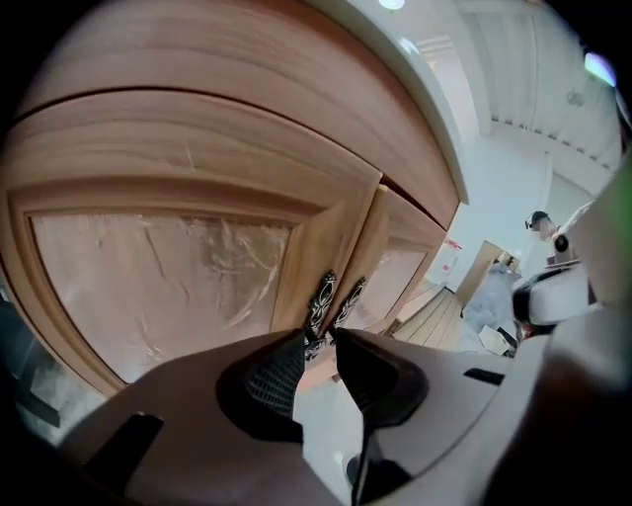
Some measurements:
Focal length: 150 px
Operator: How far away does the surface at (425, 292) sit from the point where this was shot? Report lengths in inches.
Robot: 46.0 in
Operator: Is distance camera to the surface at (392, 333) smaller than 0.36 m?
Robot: no
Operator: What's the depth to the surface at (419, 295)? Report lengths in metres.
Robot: 1.071 m
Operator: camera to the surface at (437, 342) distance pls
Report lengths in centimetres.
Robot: 73.5 cm
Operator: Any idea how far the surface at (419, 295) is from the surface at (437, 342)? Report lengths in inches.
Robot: 16.4 in
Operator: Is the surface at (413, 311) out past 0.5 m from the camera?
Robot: yes
